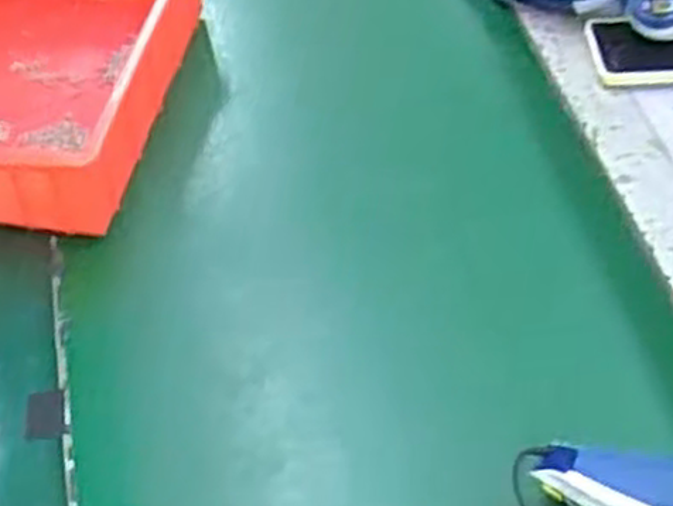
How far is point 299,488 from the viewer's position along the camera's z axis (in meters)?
0.64

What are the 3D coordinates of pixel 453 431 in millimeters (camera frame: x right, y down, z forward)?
(72, 110, 669)

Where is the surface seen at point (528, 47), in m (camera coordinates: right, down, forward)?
(0.159, -0.170, 0.910)

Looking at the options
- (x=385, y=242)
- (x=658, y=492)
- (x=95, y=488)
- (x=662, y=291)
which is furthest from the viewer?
(x=385, y=242)

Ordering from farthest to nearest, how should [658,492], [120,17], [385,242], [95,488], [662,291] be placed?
1. [120,17]
2. [385,242]
3. [662,291]
4. [95,488]
5. [658,492]

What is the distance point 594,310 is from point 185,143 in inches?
13.53

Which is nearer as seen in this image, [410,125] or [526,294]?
[526,294]

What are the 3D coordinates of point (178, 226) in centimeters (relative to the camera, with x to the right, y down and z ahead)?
(-12.1, -2.0, 83.6)

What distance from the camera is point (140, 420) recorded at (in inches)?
27.15

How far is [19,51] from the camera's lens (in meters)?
0.89

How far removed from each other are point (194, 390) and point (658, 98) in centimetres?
41.7

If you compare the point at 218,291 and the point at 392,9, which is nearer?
the point at 218,291

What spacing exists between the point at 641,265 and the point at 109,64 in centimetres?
44.0

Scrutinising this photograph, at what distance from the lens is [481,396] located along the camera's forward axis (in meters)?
0.69

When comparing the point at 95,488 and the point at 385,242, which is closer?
the point at 95,488

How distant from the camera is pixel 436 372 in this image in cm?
72.1

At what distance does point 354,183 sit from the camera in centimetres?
86.9

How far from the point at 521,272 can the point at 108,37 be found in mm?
396

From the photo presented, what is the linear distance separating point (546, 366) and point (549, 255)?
122 millimetres

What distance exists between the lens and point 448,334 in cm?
75.8

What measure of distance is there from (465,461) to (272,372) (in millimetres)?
138

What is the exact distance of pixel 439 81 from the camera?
931 millimetres

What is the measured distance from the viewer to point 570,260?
31.31 inches
